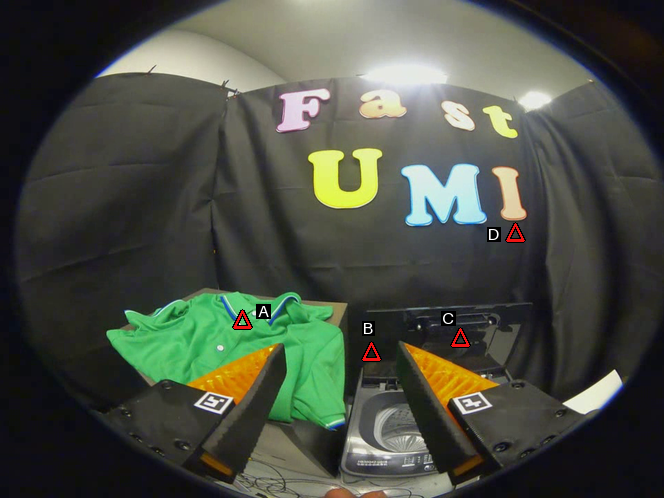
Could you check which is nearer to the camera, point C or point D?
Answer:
point C
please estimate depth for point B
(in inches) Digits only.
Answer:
16.2
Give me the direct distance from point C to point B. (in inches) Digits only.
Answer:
7.3
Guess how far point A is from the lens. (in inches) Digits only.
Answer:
11.8
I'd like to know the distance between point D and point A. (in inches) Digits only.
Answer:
44.9
